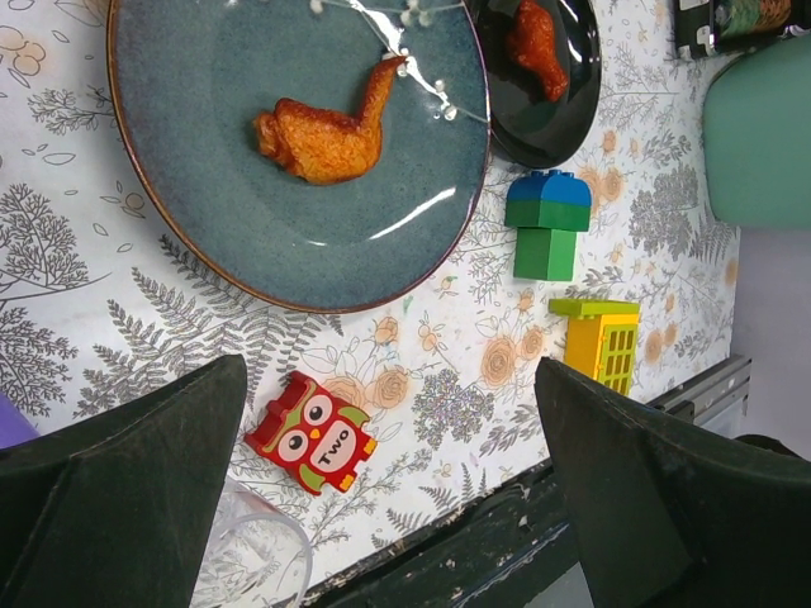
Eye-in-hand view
**Question:** Sweeping your eyes across from the right edge, would the blue plate at (198, 66) be seen before or after the midpoint?
**Answer:** After

**Question:** Suppose a robot must pull the black dish at (539, 132), not push it, so it ends up further off-centre in the image. Which side of the black dish at (539, 132) should the gripper hold, right or left?
**Answer:** Right

**Question:** Is the gripper's left side, from the camera's view, the side facing the owl block at (311, 433)?
**Answer:** Yes

**Question:** If you stood beside the camera facing the same way as the lens, which side is the black dish at (539, 132) on, right or left?
**Answer:** Right

**Question:** To approach the blue plate at (198, 66), should a gripper at the image's centre head left or right in the picture?
**Answer:** Left

